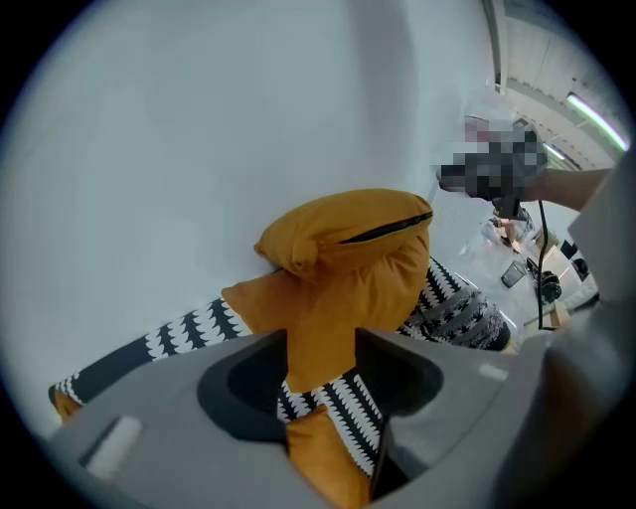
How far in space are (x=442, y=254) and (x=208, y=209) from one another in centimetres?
109.5

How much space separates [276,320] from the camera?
18.7 cm

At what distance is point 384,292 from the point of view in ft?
0.92

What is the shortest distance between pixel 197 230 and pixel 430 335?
0.74 meters

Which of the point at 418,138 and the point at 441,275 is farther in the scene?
the point at 441,275

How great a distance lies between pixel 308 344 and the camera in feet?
0.68

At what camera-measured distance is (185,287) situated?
20.6 cm

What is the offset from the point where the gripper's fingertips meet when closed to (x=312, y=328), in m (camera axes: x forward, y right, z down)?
(0.100, -0.020, 0.057)

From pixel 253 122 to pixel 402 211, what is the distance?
0.25 metres

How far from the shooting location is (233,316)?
25.6cm

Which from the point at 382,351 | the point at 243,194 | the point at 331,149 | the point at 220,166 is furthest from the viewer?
the point at 331,149

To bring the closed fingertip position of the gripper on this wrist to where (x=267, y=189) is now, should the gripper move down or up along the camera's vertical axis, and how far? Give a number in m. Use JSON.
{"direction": "up", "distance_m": 0.155}

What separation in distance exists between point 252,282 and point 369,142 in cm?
35.5

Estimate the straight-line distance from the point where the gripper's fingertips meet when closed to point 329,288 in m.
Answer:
0.12

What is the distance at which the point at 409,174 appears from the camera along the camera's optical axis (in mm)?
453

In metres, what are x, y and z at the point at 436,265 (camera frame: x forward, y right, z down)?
(0.485, 0.444, 0.043)

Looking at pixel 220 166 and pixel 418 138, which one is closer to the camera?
pixel 220 166

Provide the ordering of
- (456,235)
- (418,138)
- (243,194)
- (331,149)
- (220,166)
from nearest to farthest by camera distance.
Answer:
1. (220,166)
2. (243,194)
3. (331,149)
4. (418,138)
5. (456,235)

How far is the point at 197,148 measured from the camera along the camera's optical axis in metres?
0.12

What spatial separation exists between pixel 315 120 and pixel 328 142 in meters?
0.04

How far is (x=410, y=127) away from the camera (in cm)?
30.9

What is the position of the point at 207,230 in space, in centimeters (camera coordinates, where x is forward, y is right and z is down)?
(18.7, -16.6, -3.6)

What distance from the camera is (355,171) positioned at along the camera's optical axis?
0.30m

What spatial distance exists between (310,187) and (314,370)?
0.33 metres

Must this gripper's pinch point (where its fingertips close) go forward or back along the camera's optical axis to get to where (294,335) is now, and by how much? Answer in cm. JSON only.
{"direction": "forward", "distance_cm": 8.6}

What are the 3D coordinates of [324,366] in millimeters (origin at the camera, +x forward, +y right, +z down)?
(232, 7, 201)

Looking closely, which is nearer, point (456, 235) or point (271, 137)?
point (271, 137)
